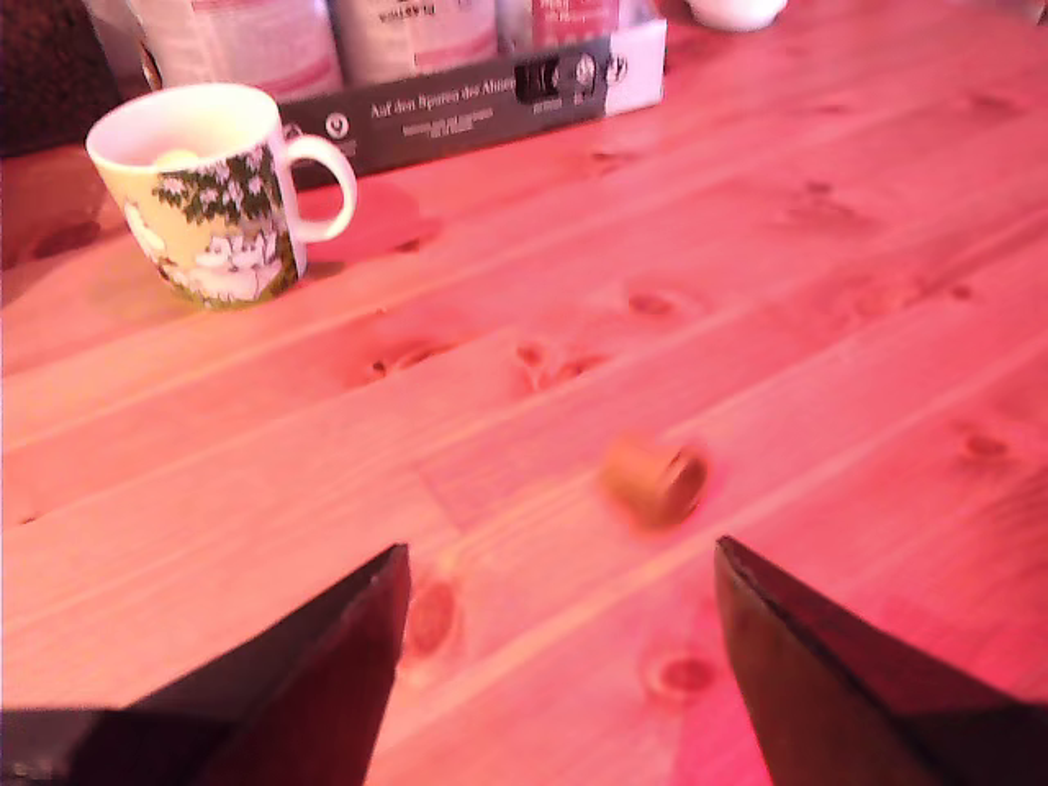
Let me know the depth of the cup. Use mm.
The camera is 316 mm from the cup.
How far into the scene is the brown coffee capsule, counting from the camera (mm)?
About 284 mm from the camera.
i wonder if the brown coffee capsule is wider than 20 mm
yes
